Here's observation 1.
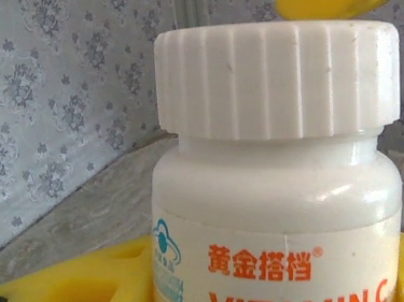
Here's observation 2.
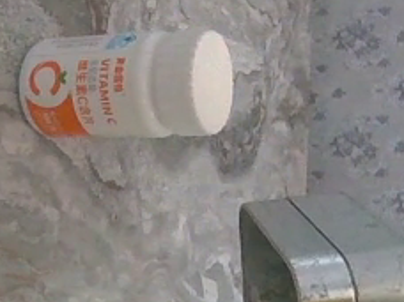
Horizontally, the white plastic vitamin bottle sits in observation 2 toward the left.
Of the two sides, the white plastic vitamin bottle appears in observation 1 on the right.
